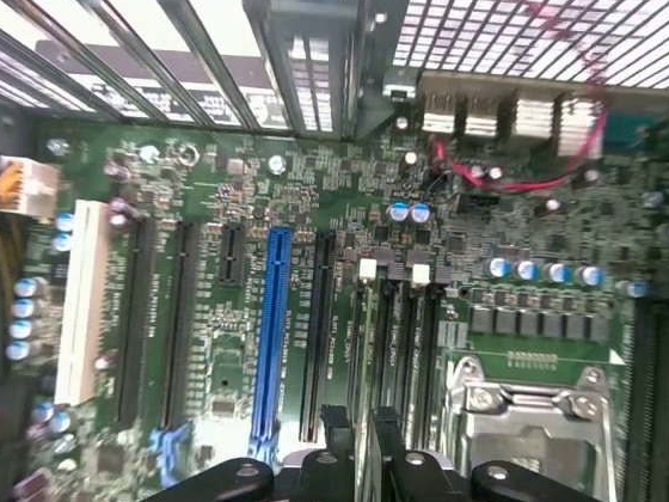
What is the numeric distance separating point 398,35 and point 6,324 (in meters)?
0.204

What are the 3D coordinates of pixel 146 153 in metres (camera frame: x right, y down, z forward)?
(-0.085, -0.044, 0.213)

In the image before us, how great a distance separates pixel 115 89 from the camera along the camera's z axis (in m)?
0.173

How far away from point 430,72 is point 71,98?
0.143 metres

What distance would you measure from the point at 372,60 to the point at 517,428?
0.162m

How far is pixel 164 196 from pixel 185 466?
0.121m

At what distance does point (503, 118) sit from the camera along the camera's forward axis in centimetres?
19.7

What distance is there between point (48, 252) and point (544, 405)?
0.753ft

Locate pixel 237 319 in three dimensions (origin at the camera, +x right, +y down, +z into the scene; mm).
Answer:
(-43, 31, 211)

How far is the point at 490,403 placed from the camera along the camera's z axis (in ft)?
0.666

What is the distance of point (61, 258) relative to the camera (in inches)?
8.27

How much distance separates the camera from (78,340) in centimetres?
19.7

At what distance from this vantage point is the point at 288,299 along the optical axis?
21.1cm

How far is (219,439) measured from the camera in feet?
0.684

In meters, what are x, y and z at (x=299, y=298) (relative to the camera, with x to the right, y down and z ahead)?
(-0.016, 0.021, 0.211)

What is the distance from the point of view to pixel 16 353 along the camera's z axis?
20.2 centimetres

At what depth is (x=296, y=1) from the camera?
0.104 meters

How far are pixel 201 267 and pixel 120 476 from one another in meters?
0.099

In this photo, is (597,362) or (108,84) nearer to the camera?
(108,84)

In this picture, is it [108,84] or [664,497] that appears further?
[664,497]
